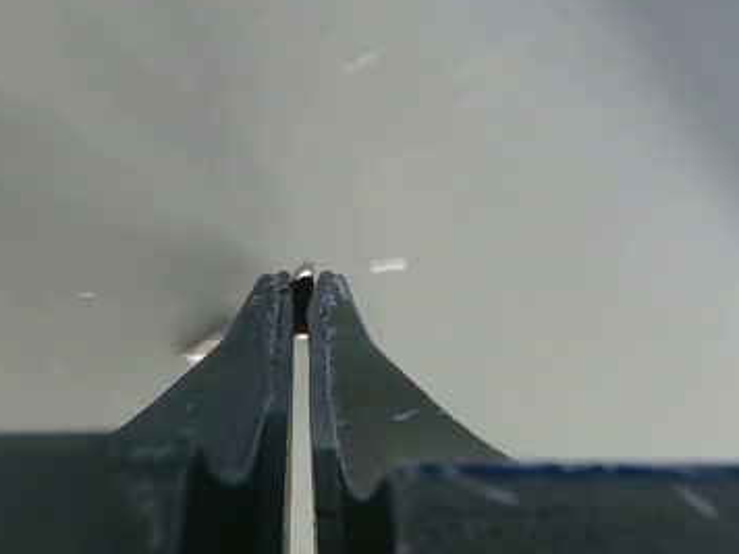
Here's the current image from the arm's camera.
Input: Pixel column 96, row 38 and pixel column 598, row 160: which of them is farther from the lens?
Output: Of pixel column 96, row 38 and pixel column 598, row 160, the more remote from the camera is pixel column 598, row 160.
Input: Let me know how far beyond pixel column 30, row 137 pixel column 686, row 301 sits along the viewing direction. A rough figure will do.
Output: Depth-wise, pixel column 686, row 301 exceeds pixel column 30, row 137 by 5 centimetres.
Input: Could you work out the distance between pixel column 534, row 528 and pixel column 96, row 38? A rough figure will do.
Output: Pixel column 96, row 38 lies at a distance from pixel column 534, row 528 of about 14 centimetres.
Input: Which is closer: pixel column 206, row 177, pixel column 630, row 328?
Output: The nearer to the camera, of pixel column 206, row 177 and pixel column 630, row 328, is pixel column 206, row 177.
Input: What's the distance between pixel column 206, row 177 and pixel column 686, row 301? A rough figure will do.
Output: The vector from pixel column 206, row 177 to pixel column 686, row 301 has a length of 12 centimetres.
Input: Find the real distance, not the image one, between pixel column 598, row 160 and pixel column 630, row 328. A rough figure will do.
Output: Going straight from pixel column 598, row 160 to pixel column 630, row 328 covers 4 centimetres.
